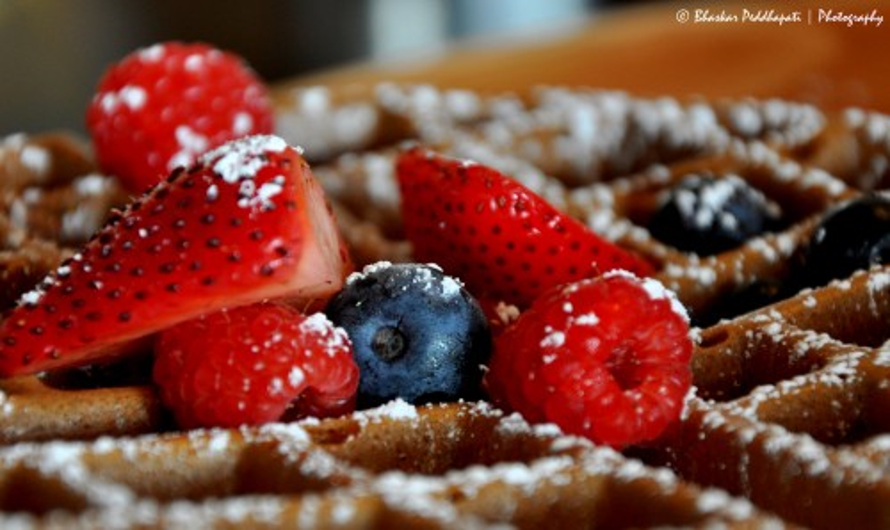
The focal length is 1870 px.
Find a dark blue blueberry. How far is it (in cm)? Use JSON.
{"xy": [412, 335], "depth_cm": 18.4}
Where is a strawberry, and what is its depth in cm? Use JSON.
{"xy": [497, 230], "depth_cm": 20.3}
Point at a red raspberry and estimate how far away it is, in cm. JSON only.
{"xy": [597, 360], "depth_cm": 17.6}
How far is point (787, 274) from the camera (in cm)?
22.1
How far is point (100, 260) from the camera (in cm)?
18.5
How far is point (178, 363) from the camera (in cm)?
17.8
